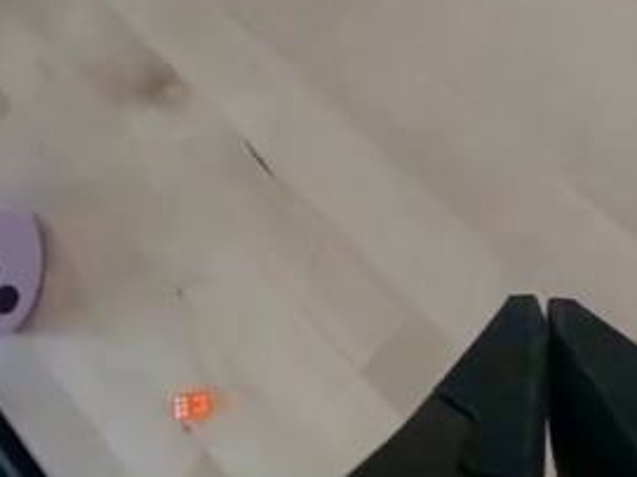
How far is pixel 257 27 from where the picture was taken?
1.462 feet

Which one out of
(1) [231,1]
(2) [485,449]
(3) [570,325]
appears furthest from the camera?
(1) [231,1]

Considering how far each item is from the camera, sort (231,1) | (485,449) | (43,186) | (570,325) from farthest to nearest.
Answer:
(43,186), (231,1), (570,325), (485,449)

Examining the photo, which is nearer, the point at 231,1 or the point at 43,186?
the point at 231,1

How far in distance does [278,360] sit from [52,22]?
276 mm

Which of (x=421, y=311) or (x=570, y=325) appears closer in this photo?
(x=570, y=325)

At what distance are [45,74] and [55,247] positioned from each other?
0.11m

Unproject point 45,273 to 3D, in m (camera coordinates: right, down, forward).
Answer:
(-0.162, 0.021, 0.510)

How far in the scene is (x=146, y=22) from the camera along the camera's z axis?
1.602 feet

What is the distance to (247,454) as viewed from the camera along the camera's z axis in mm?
424

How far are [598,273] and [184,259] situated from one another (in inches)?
9.25

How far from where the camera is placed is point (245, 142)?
443 mm

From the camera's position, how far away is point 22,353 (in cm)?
51.5

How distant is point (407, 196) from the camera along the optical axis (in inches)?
15.25

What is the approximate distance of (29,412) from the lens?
1.668 ft

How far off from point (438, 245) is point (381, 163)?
5.4 centimetres

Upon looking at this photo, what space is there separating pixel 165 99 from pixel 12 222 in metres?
0.11

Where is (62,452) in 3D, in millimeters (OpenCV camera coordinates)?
(-145, 124, 492)

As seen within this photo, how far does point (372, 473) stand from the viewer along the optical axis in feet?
0.20

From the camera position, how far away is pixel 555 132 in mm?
350

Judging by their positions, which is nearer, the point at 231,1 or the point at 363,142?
the point at 363,142

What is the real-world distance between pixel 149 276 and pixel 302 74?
147mm

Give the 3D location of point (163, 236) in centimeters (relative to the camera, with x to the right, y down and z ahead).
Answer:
(-8.6, -0.2, 46.6)
